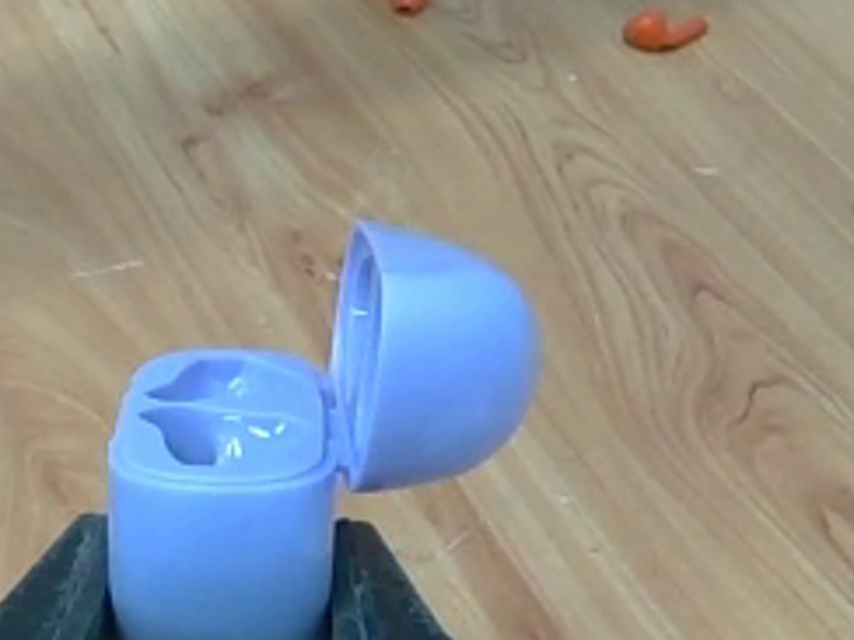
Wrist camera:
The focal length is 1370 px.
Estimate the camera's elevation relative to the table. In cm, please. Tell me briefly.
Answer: It's 29.6 centimetres up.
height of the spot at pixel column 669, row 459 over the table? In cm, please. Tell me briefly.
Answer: Its height is 0.0 centimetres.
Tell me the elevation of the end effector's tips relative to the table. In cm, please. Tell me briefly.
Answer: I'd estimate 17.1 centimetres.
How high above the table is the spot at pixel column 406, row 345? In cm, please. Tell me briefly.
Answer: Its height is 20.9 centimetres.
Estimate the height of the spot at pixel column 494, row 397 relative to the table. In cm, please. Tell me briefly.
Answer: Its height is 20.3 centimetres.
